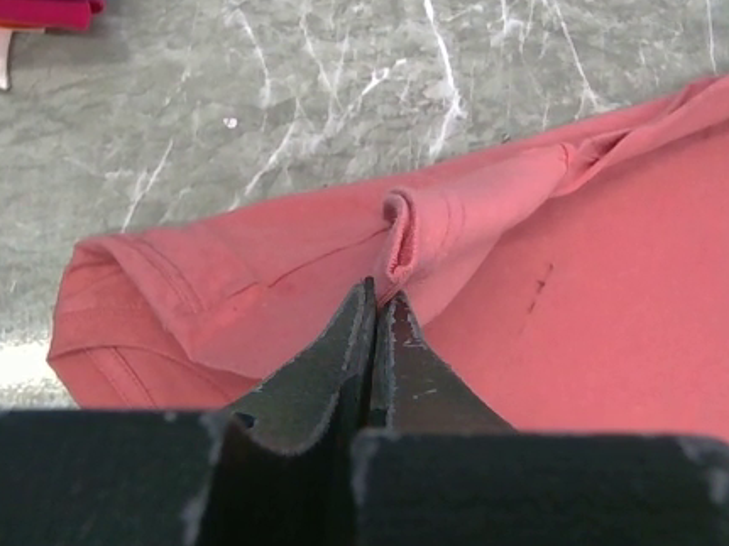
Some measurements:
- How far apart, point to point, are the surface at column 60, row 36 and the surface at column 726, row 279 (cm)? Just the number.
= 45.7
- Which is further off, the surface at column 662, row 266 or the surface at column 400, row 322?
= surface at column 662, row 266
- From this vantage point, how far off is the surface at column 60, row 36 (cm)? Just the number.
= 35.4
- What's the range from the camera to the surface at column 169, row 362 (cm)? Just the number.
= 33.4
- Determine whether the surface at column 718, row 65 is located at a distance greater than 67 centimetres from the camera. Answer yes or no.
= no
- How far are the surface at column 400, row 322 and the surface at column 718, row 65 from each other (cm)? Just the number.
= 51.7
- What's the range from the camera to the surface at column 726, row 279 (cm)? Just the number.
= 46.1
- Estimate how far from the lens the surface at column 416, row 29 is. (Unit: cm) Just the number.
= 42.7
